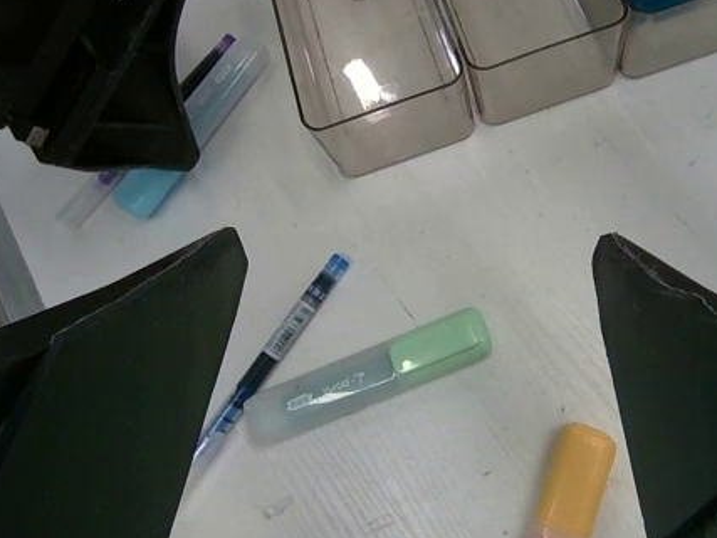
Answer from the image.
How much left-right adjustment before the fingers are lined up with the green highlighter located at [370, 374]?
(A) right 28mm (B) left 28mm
B
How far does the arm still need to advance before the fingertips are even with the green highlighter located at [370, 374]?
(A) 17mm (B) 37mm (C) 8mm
B
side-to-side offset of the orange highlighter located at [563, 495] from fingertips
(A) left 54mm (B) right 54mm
B
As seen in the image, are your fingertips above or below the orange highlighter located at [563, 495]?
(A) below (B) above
B
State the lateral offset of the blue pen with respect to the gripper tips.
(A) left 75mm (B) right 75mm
A
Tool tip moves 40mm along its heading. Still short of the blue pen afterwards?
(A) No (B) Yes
B
